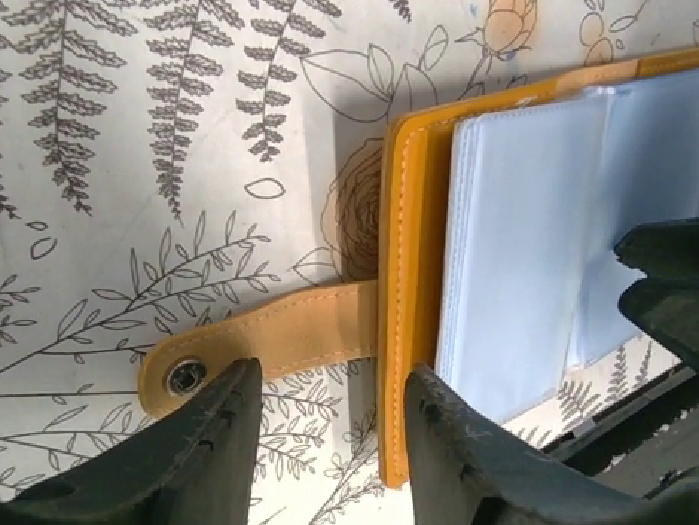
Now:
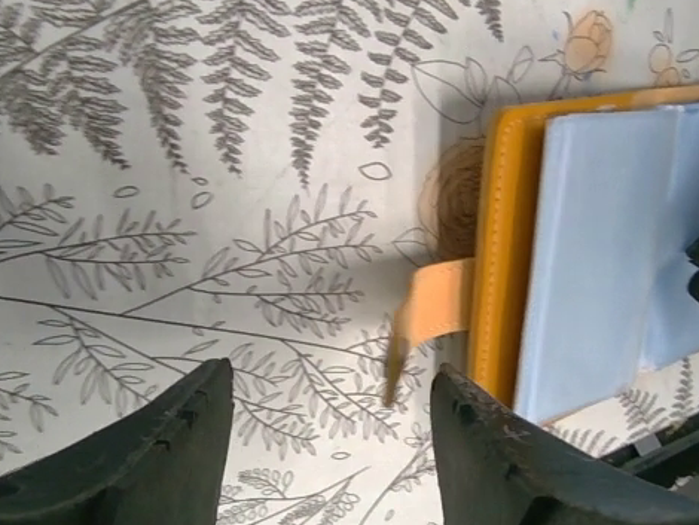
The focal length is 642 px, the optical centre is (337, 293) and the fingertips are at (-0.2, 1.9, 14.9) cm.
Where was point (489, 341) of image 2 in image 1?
[400, 363]
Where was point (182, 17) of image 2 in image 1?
out of view
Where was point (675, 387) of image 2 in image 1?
[610, 372]
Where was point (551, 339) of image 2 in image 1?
[468, 357]
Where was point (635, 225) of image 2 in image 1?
[559, 225]
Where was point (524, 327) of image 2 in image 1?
[438, 348]
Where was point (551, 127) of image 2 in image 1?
[459, 132]
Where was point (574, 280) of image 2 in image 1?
[493, 292]
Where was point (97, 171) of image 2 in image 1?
out of view
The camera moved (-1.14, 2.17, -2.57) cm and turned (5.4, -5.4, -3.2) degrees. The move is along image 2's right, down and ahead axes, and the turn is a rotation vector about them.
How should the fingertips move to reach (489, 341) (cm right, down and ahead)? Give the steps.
Match in image 1: (400, 363)
Lens distortion: small
With the camera's turn undone = (400, 363) rotated by (-5.4, 5.4, 3.2) degrees = (457, 432)
Disparity in y = 432 - 341 = 91 px
Pixels from centre = 432 - 293 = 139 px
Depth = (focal length * move down - pixels from centre * move ahead) / disparity = (642 * 2.17 - 139 * (-2.57)) / 91 = (1393.14 - (-357.23)) / 91 = 1750.37 / 91 = 19.2 cm
Right of the camera = (x - centre x) * depth / focal length = (489 - 337) * 19.2 / 642 = 4.5 cm
Down from the camera = (y - centre y) * depth / focal length = (341 - 293) * 19.2 / 642 = 1.4 cm
From the fingertips = (right, down, depth) - fingertips = (4.5, 1.4, 19.2) - (-0.2, 1.9, 14.9) = (4.7, -0.5, 4.3) cm
Would closing now pinch that exact spot? no
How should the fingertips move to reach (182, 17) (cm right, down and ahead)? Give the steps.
Match in image 1: out of view, so can't triangulate
Estimated depth ≈ 13.3 cm
Right of the camera = (x - centre x) * depth / focal length = (182 - 337) * 13.3 / 642 = -3.2 cm
Down from the camera = (y - centre y) * depth / focal length = (17 - 293) * 13.3 / 642 = -5.7 cm
From the fingertips = (right, down, depth) - fingertips = (-3.2, -5.7, 13.3) - (-0.2, 1.9, 14.9) = (-3.0, -7.6, -1.6) cm
Would closing now pinch that exact spot? no
